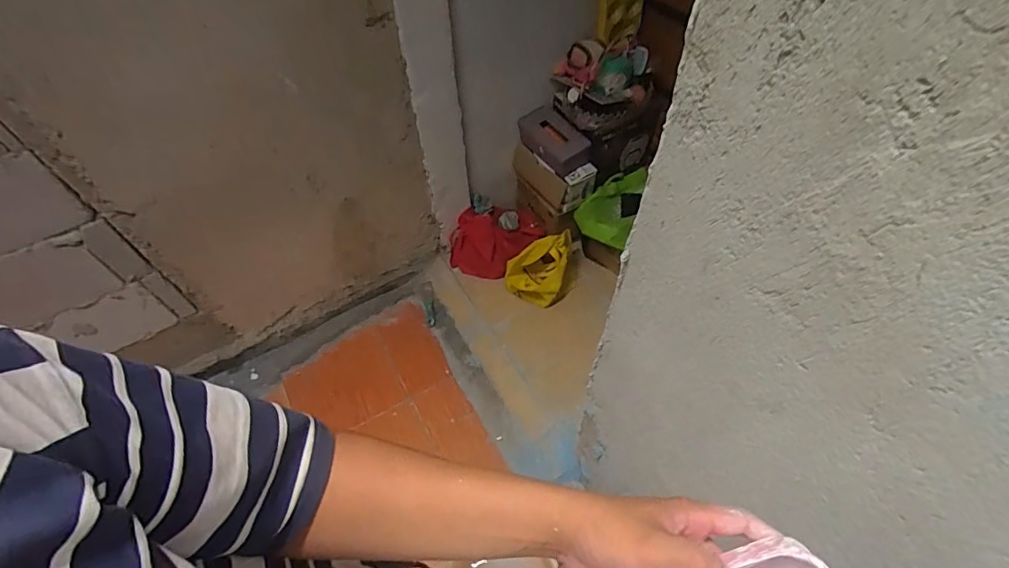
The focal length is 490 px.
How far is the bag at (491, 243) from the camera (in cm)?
179.2
